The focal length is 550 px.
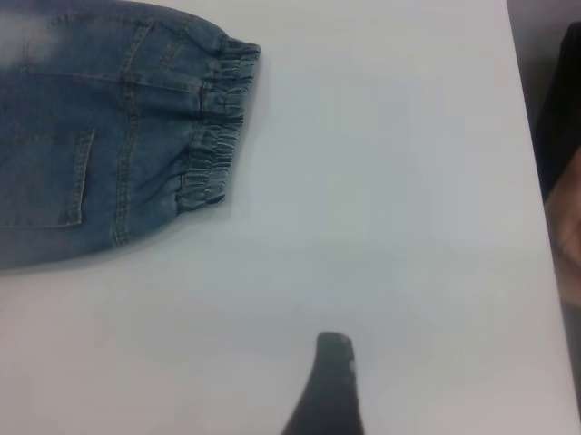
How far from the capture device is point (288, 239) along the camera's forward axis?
46.5cm

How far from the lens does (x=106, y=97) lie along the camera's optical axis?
54.1 cm

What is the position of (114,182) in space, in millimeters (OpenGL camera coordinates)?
(-151, 35, -490)

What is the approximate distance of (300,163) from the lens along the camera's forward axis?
0.508 m

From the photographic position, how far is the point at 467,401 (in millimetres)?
390

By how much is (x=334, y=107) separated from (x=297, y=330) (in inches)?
9.23

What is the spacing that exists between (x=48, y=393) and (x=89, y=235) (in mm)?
130

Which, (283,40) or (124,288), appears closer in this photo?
(124,288)

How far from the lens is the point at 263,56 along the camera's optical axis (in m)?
0.587

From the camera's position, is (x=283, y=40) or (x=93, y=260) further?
(x=283, y=40)

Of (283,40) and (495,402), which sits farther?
(283,40)

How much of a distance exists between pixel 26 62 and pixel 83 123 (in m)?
0.102

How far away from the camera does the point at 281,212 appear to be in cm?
47.9

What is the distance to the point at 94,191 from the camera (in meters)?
0.489

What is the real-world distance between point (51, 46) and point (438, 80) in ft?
1.315

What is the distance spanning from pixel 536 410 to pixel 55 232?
1.297ft

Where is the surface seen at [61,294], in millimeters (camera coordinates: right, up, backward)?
(-179, -58, -444)

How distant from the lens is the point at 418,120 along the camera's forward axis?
20.88 inches

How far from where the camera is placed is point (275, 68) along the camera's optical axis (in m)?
0.577

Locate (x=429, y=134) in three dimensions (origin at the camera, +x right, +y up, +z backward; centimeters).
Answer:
(13.5, 8.3, -52.1)

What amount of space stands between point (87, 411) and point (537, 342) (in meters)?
0.329
